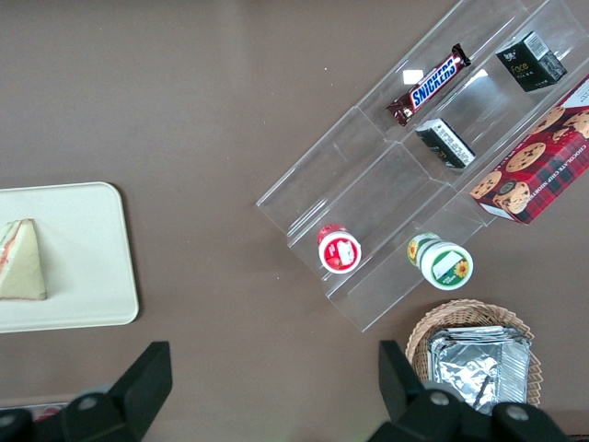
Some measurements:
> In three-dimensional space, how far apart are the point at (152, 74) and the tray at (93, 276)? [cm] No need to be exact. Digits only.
36
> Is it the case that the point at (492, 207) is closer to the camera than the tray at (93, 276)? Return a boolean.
True
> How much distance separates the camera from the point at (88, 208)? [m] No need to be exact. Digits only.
0.61
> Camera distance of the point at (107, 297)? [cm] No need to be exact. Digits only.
65
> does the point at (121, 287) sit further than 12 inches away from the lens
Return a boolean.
True
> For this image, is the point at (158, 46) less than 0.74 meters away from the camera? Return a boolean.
True
